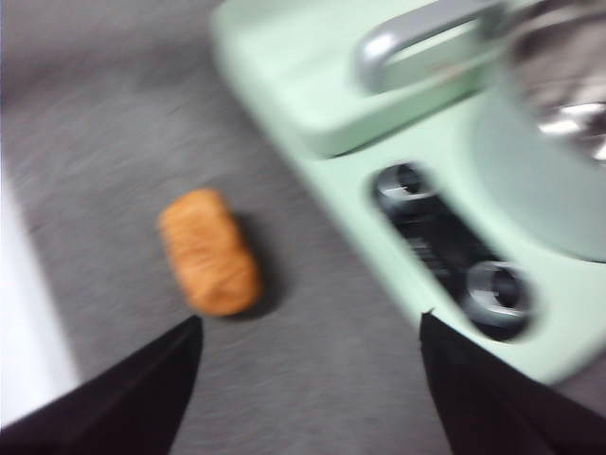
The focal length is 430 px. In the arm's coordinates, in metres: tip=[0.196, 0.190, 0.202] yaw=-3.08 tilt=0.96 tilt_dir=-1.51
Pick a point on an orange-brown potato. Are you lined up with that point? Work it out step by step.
Orange-brown potato: at (211, 261)
Going straight down, the gripper lands at: (311, 429)
Error right in the image ≈ -0.066 m
Error up in the image ≈ 0.095 m
Image right, in the arm's axes = (cos(yaw), sin(yaw)) = (cos(-3.08), sin(-3.08)) = (-0.998, -0.062)
Image up, in the arm's axes = (-sin(yaw), cos(yaw)) = (0.062, -0.998)
Move = error right × image right + error up × image up = -0.066 × (-0.998, -0.062) + 0.095 × (0.062, -0.998) = (0.072, -0.091) m
Goal = tip + move = (0.196, 0.190) + (0.072, -0.091) = (0.268, 0.099) m
Distance to move = √(0.072² + (-0.091)²) = 0.116 m
Lined up (within 0.02 m)? 0.116 ≥ 0.02, so no
